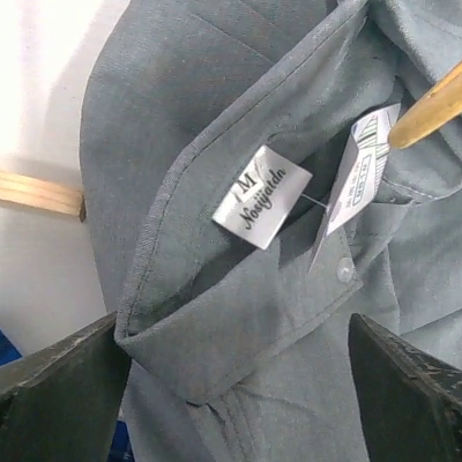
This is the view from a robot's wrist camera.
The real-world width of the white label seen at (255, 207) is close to 22 millimeters.
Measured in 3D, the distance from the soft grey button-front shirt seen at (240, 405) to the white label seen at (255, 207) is 72 millimeters.
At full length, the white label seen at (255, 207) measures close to 32 millimeters.
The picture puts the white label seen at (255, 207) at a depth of 161 millimeters.
